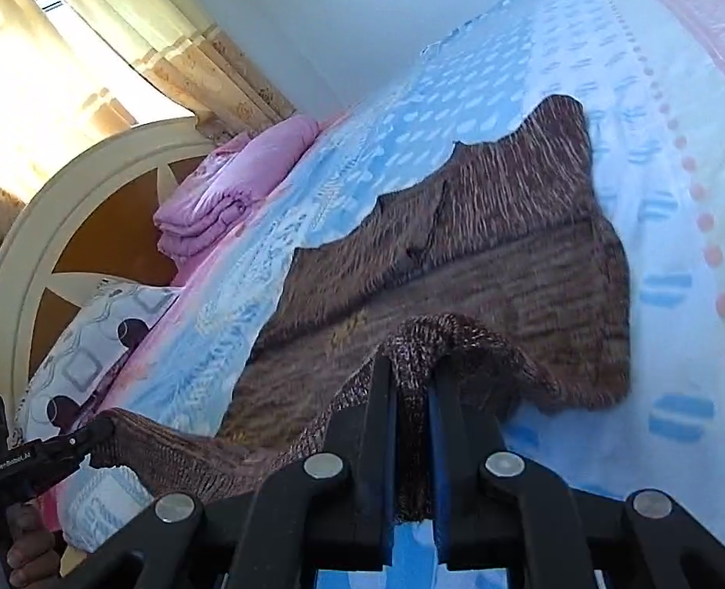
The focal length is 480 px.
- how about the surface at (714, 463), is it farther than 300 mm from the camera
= no
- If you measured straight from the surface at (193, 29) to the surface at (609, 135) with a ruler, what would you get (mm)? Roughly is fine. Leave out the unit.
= 2101
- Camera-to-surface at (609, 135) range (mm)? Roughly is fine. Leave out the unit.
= 364
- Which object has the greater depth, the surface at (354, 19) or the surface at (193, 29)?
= surface at (354, 19)
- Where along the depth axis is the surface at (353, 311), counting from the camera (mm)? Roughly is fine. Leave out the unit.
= 454
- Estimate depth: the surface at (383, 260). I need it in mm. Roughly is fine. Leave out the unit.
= 481
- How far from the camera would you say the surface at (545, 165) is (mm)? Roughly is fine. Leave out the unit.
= 380
